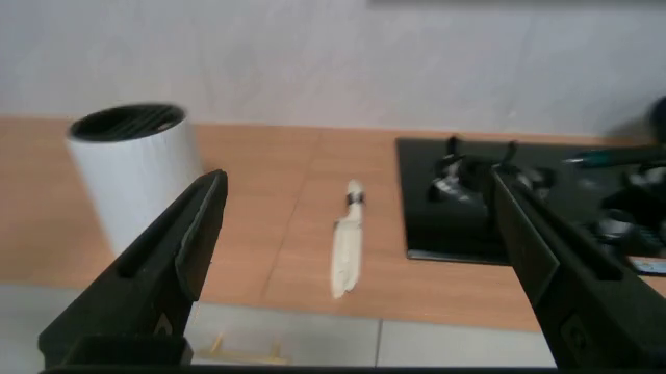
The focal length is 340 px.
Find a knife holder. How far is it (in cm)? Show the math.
Pixel: (135, 171)
Opposite edges: (89, 190), (194, 146)
Size in the image = √((194 − 89)² + (190 − 146)²) = 114 px
Physical size ≈ 14.1 cm
Depth = focal length × physical size / size in the image = 340 × 14.1 / 114 = 42.1 cm
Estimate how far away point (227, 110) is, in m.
0.961
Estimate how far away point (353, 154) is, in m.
0.733
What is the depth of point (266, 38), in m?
0.834
